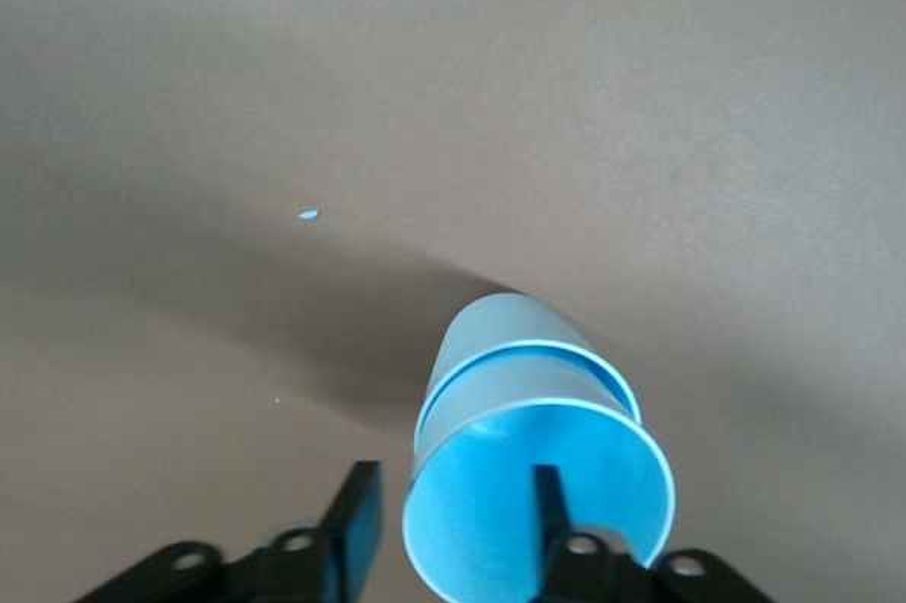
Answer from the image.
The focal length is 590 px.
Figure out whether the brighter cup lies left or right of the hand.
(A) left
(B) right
B
